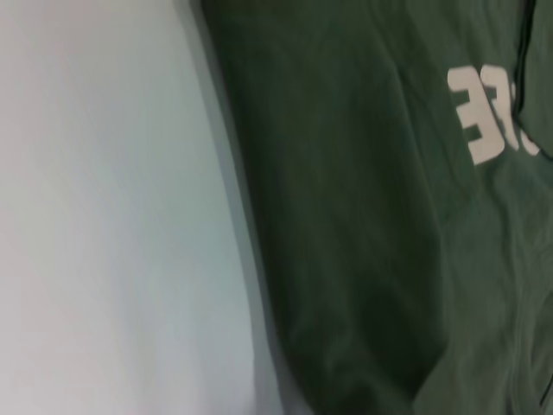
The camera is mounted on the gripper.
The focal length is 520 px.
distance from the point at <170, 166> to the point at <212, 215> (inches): 1
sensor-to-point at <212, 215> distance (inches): 7
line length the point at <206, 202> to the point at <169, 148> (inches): 1
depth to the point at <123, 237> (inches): 6
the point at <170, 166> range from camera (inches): 7
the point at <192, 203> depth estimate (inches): 7
